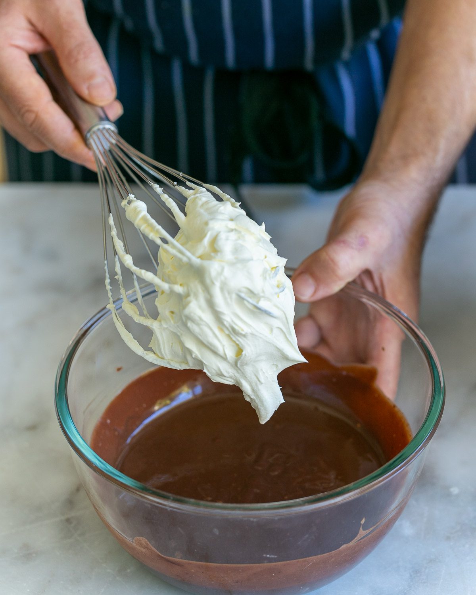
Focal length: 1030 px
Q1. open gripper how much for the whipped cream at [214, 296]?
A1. I'd say 9.4 cm.

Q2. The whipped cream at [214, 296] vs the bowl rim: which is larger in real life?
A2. The bowl rim is bigger.

